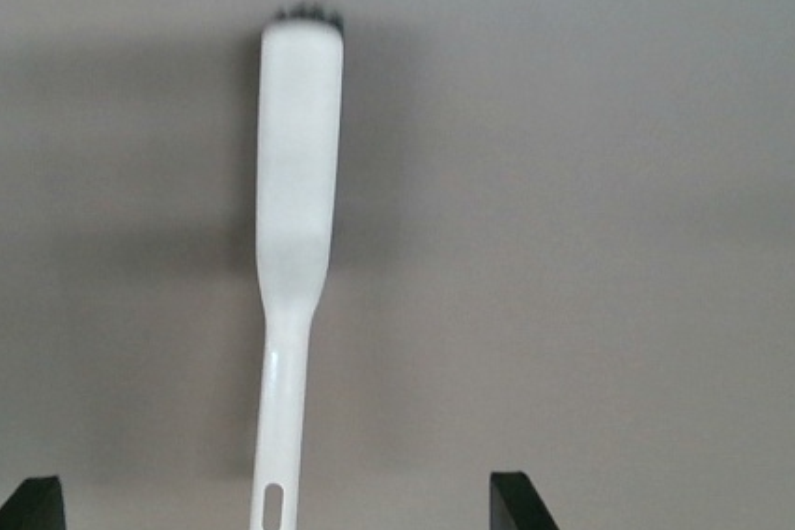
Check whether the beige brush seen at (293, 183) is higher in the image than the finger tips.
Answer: Yes.
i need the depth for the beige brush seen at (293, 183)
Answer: About 0.363 m.
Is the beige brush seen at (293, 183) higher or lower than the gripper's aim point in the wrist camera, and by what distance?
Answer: Go 0.056 m up.
